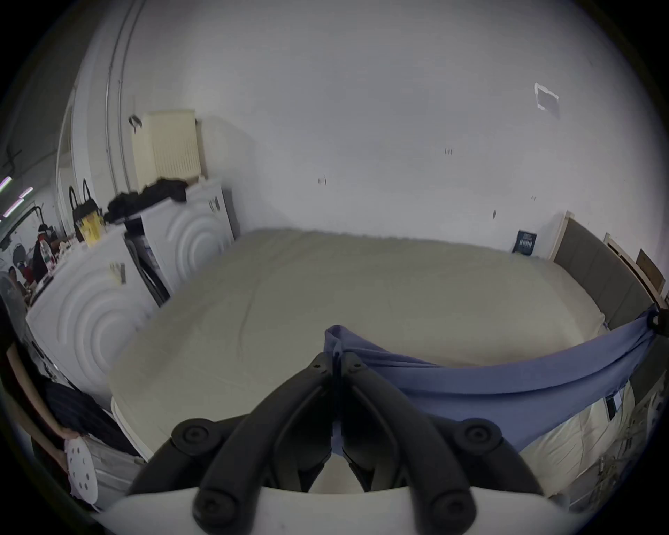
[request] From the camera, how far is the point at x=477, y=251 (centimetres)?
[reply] approximately 87.2 cm
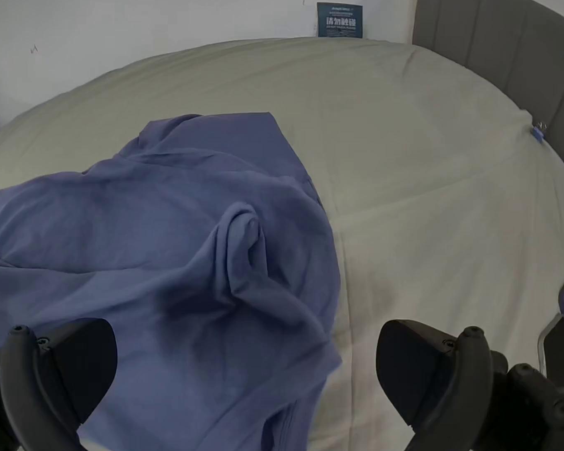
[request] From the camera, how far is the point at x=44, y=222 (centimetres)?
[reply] approximately 19.7 cm
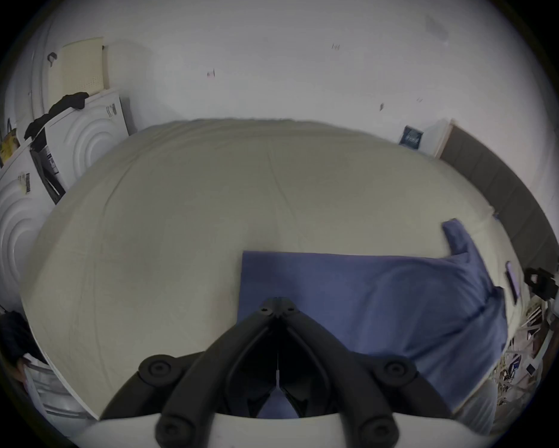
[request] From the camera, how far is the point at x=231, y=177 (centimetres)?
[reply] approximately 36.3 cm
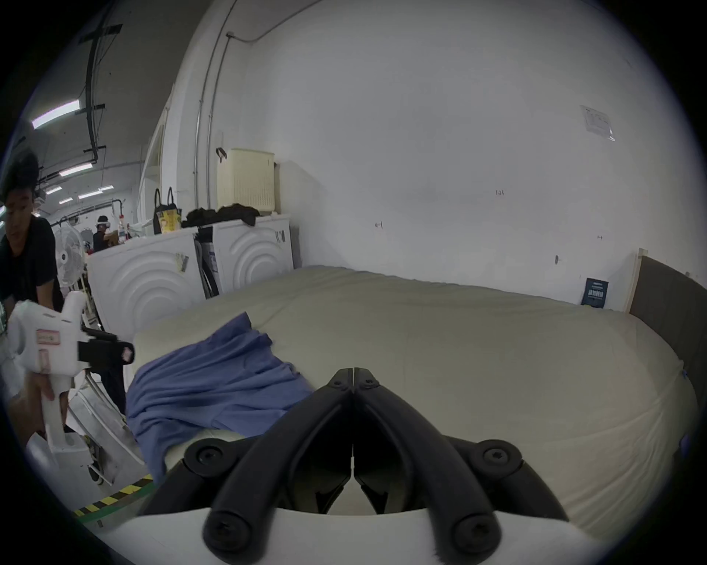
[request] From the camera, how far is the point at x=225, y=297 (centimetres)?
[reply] approximately 82.3 cm
